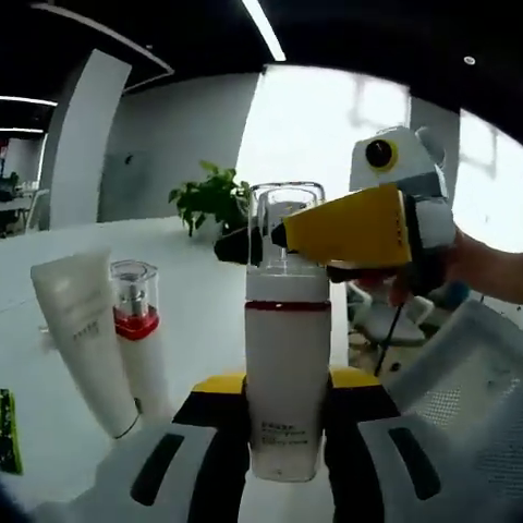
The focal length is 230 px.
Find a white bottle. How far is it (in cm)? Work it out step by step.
Pixel: (288, 289)
Edge pixels: (245, 331), (330, 331)
Size in pixels = 330 - 245 = 85 px
True size ≈ 3.2 cm
Depth = focal length · true size / size in pixels = 230 · 3.2 / 85 = 8.7 cm
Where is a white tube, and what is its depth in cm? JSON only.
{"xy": [84, 272], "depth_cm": 9.6}
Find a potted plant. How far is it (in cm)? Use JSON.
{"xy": [217, 198], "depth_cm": 91.0}
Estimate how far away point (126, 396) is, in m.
0.130
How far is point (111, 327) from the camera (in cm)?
12.0
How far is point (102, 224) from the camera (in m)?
0.888
